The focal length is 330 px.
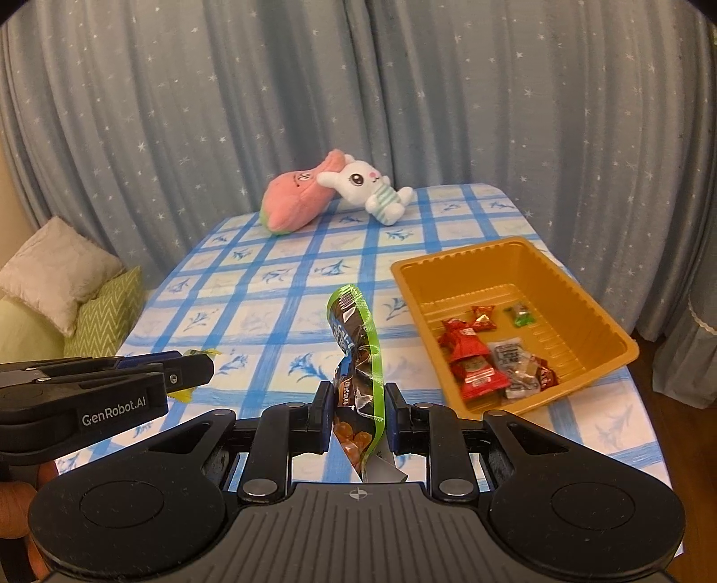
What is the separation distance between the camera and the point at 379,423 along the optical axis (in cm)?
11.9

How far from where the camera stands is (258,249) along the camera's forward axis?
0.726 metres

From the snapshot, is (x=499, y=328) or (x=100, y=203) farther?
(x=100, y=203)

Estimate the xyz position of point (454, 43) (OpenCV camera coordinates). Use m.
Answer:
(0.256, -0.703, 0.649)

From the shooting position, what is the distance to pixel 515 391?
309mm

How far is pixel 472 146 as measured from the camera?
2.714ft

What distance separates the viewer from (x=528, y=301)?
0.441 m

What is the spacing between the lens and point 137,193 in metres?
0.956

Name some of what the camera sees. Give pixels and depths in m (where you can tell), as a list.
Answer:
- orange tray [578,296]: 0.339 m
- green zigzag cushion [105,310]: 0.866 m
- beige cushion [54,269]

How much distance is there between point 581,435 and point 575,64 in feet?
3.249

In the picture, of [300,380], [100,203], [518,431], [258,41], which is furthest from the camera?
[100,203]

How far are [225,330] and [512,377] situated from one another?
427mm

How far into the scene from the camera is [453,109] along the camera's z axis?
77.3cm

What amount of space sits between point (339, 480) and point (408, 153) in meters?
0.818

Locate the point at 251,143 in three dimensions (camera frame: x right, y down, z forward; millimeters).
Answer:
(-309, -487, 857)

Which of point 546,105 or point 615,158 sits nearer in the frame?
point 546,105

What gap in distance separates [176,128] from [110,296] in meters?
0.586

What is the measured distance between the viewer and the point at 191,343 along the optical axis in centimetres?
50.8
